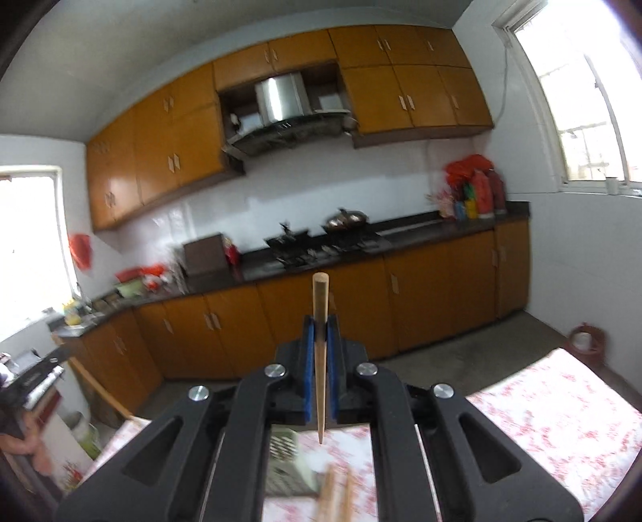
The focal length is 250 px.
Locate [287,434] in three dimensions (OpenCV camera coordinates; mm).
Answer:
(-45, 241, 280)

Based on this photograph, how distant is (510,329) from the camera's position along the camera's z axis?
1315 millimetres

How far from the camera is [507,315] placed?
4.856 ft

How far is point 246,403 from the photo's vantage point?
0.199ft

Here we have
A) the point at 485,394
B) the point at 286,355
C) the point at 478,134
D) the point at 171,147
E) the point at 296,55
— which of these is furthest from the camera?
the point at 478,134

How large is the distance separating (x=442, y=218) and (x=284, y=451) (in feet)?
6.428

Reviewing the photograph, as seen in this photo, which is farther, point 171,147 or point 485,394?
point 171,147

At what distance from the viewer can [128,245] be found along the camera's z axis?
1.976 m

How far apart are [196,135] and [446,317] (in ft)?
6.809

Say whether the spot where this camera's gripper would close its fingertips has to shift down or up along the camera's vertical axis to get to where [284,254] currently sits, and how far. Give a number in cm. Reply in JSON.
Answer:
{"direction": "up", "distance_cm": 8.3}

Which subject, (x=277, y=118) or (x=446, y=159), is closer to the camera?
(x=277, y=118)

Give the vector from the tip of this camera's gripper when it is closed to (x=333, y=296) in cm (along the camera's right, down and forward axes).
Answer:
(7.4, 16.1, 126.5)

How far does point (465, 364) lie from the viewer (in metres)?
1.199

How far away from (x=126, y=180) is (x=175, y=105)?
0.722 m

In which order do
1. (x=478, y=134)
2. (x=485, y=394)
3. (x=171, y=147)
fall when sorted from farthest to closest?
(x=478, y=134) → (x=171, y=147) → (x=485, y=394)

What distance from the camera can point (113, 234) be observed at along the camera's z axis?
1888mm

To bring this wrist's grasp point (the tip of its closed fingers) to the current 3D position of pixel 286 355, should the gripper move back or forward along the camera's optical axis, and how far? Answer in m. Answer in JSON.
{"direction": "back", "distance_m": 0.038}

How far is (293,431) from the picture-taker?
0.282 m

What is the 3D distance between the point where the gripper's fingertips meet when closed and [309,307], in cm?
130.5

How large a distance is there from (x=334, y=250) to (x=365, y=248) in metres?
0.197

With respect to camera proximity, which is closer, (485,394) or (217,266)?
(485,394)

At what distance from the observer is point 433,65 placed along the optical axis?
1237mm

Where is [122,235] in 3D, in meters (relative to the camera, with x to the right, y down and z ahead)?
(-2.067, -0.271, 1.958)

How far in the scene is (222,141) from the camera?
141.5 cm

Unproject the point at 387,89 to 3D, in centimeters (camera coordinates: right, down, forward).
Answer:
(44.7, -114.9, 131.2)

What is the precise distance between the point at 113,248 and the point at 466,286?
10.177ft

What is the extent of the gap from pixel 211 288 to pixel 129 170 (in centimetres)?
124.3
